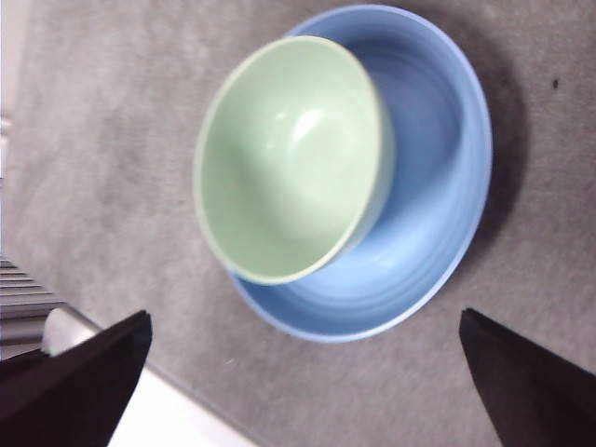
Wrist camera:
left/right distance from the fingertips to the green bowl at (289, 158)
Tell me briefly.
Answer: 1.2cm left to line up with the green bowl at (289, 158).
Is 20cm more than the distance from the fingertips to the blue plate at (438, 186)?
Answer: Yes
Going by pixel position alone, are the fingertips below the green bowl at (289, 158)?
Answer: Yes.
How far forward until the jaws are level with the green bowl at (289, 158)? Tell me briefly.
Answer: 18.5cm.
